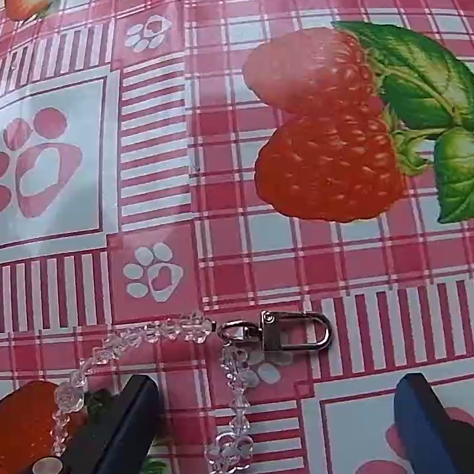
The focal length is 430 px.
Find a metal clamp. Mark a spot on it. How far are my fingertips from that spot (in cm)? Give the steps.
Where the fingertips would meet: pixel (277, 391), depth: about 12.9 cm
Metal clamp: pixel (264, 334), depth: about 12.2 cm
Ahead = object depth - fingertip depth = 12.2 - 12.9 = -0.7 cm
Right of the fingertips: about -0.4 cm
Down from the fingertips: about -1.9 cm
Distance = sqrt(ahead^2 + right^2 + down^2) = sqrt((-0.7)^2 + (-0.4)^2 + (-1.9)^2) = 2.1 cm
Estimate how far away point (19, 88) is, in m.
0.144
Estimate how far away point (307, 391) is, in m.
0.123
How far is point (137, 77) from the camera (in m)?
0.142
